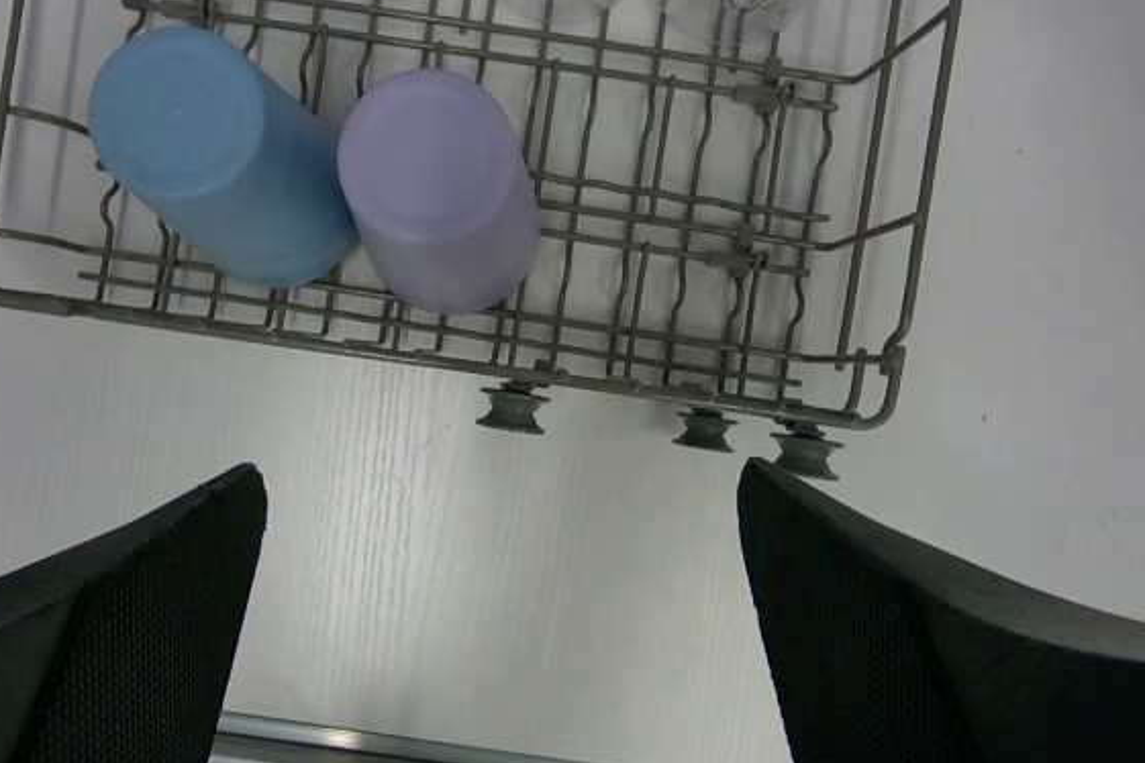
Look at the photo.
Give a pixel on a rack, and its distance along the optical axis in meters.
<719, 235>, 0.404 m

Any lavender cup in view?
Yes.

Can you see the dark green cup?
No.

